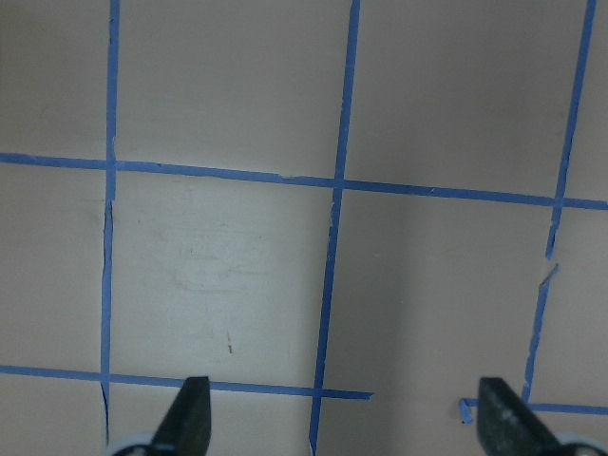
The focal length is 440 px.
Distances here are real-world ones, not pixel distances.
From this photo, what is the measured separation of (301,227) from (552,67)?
0.31 metres

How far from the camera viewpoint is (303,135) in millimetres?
462

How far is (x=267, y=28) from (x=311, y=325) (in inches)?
12.47

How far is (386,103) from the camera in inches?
18.08

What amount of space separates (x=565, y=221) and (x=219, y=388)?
1.397 feet

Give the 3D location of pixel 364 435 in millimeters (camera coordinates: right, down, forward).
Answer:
(67, 239, 512)

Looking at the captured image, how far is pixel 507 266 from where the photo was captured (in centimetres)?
48.7

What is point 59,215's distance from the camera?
0.47 meters

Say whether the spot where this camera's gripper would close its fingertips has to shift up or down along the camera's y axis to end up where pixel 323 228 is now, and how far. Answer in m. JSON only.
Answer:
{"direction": "up", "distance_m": 0.059}

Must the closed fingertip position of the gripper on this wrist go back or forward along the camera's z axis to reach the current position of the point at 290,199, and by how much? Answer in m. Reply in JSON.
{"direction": "forward", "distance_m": 0.311}

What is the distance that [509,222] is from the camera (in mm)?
480

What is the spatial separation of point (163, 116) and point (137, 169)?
2.46 inches

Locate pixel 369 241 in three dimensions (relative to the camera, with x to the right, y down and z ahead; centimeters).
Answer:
(6.8, 1.3, 48.0)

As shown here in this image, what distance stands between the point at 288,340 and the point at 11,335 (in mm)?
305

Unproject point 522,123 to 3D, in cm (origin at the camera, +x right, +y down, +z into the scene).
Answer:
(22.8, -11.3, 46.5)

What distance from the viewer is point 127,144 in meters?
0.46

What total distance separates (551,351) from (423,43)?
371mm

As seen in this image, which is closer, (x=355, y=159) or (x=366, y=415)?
(x=355, y=159)

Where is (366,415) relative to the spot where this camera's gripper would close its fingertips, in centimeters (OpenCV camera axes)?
(5.6, 15.7, 34.8)

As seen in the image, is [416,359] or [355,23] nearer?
[355,23]

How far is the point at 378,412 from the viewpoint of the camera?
50.9 cm

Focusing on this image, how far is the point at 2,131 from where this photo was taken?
1.489 feet

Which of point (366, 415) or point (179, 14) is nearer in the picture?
point (179, 14)

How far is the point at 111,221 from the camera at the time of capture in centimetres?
47.0

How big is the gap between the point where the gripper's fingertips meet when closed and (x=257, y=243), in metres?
0.33
